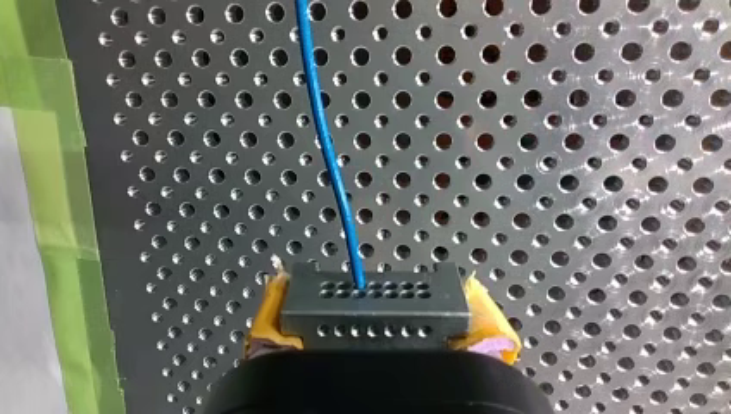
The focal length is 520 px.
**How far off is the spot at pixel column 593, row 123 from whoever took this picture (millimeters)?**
~242 millimeters

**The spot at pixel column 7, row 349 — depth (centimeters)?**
~35.2 centimeters

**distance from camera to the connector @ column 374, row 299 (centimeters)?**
~11.0 centimeters

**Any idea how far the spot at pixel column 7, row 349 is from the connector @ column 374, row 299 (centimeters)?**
~35.2 centimeters

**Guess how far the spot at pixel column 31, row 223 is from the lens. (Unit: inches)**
~12.1 inches

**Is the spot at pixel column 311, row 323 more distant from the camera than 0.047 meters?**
yes

